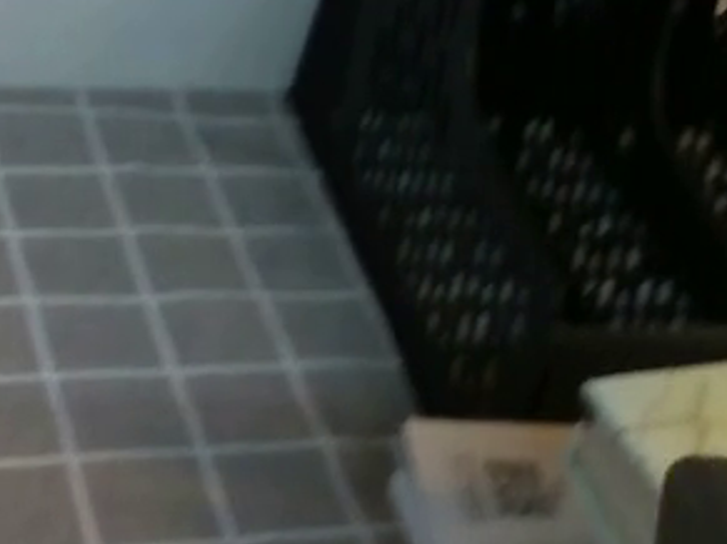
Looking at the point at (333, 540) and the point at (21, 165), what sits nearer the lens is the point at (333, 540).
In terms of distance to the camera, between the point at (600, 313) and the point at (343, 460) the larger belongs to the point at (600, 313).
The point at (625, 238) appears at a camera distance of 722 mm.
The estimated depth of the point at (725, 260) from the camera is 686 mm.
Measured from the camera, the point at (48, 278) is 589 mm away.
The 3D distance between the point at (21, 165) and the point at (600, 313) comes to 259 mm.
